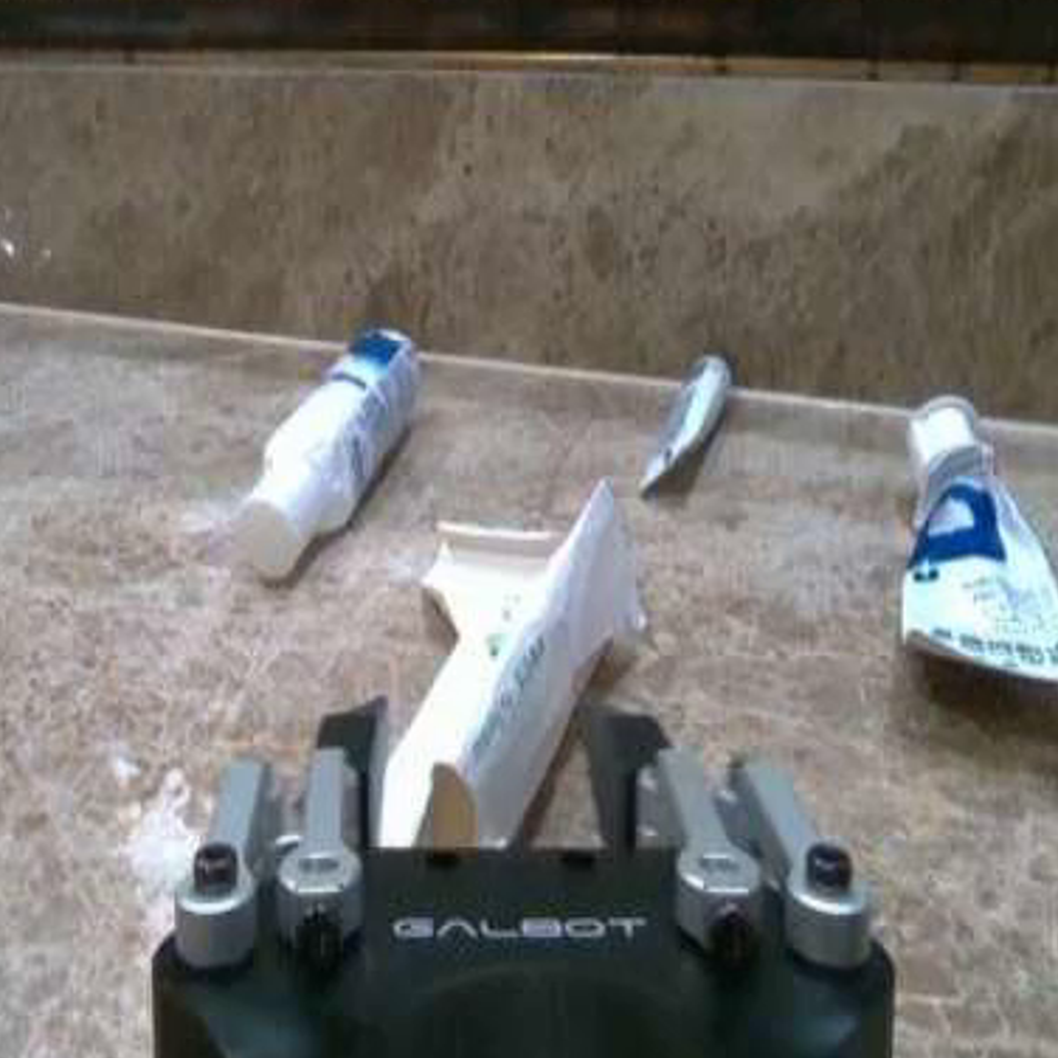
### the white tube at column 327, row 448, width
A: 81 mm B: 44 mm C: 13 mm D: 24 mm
B: 44 mm

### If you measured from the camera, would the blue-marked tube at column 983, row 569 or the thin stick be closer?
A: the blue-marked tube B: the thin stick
A: the blue-marked tube

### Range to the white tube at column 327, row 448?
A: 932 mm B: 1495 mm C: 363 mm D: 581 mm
C: 363 mm

